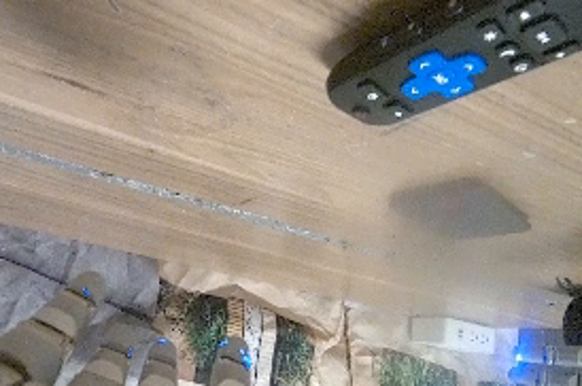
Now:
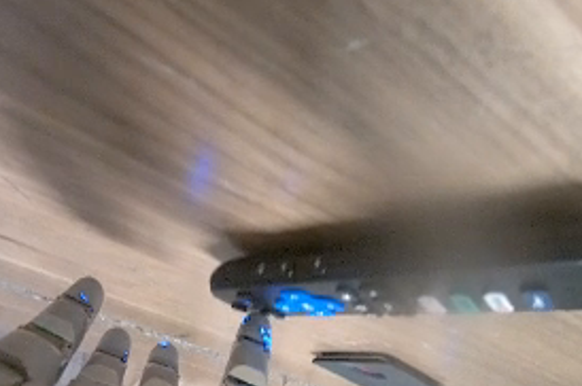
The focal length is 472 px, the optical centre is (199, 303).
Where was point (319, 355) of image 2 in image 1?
[398, 195]
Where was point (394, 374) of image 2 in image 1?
[475, 205]
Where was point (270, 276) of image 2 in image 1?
[398, 43]
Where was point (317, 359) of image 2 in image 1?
[394, 200]
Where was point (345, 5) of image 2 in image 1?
out of view
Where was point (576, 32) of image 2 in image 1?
out of view
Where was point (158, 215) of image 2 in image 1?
out of view
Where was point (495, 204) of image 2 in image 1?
out of view
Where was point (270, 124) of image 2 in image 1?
out of view
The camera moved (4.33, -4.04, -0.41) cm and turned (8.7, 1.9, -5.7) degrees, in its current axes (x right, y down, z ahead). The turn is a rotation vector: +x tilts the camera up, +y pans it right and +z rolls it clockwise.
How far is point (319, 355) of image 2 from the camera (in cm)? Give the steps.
Same point in image 1: (398, 195)
Lens distortion: small, but non-square pixels can throw off triangulation
Depth by eye ~ 35.3 cm
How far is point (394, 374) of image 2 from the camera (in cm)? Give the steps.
Same point in image 1: (475, 205)
Lens distortion: small, but non-square pixels can throw off triangulation
Depth by eye ~ 33.7 cm
